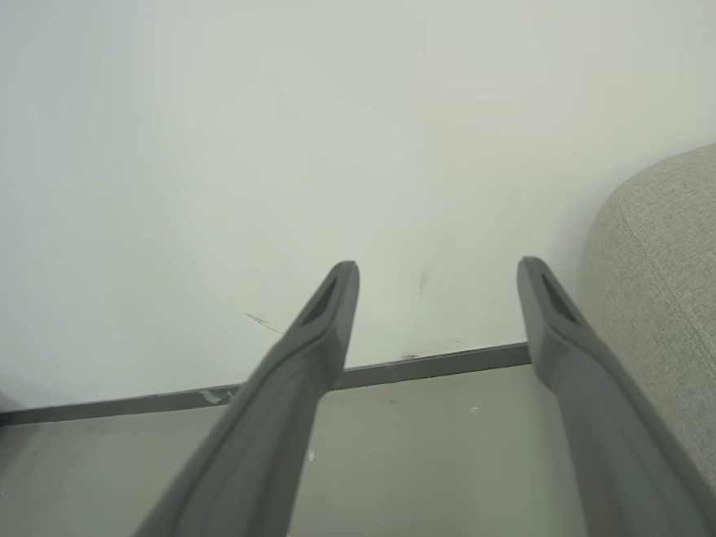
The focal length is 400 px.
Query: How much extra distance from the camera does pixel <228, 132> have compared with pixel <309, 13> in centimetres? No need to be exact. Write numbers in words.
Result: nine centimetres
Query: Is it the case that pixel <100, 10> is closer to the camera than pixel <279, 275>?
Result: yep
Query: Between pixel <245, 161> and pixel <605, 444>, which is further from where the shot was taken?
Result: pixel <245, 161>
